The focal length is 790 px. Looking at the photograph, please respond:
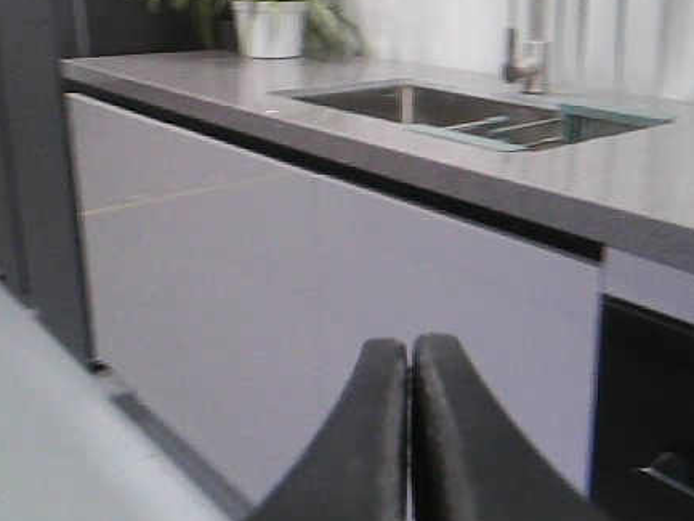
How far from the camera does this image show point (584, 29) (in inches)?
55.78

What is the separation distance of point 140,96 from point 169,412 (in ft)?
2.222

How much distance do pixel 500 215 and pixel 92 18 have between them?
141.1 centimetres

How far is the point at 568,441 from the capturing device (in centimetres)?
85.7

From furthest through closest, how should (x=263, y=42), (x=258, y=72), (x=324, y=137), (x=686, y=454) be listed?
(x=263, y=42), (x=258, y=72), (x=324, y=137), (x=686, y=454)

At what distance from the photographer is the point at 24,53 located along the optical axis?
2039mm

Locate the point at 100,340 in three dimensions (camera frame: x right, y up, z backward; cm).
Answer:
(-61.1, -19.6, -201.2)

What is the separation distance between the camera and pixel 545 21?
4.477ft

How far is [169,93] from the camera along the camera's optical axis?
144.6 centimetres

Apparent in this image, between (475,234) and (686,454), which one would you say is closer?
(686,454)

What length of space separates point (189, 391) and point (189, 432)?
9.6 cm

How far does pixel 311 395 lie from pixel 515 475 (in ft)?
3.912

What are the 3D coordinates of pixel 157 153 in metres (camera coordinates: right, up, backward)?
(-0.361, 0.205, -1.510)

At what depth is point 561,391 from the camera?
33.34 inches

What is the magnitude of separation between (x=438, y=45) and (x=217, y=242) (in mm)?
723

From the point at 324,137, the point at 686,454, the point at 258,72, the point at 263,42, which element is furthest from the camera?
the point at 263,42

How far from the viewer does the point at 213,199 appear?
1.371 m

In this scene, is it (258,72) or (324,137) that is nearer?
(324,137)

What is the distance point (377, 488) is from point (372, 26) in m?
1.949

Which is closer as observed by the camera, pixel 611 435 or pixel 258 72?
pixel 611 435

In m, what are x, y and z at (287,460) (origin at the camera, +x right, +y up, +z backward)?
(-0.100, -0.335, -1.380)

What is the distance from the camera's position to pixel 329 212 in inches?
43.59

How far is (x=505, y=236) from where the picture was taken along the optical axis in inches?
33.75
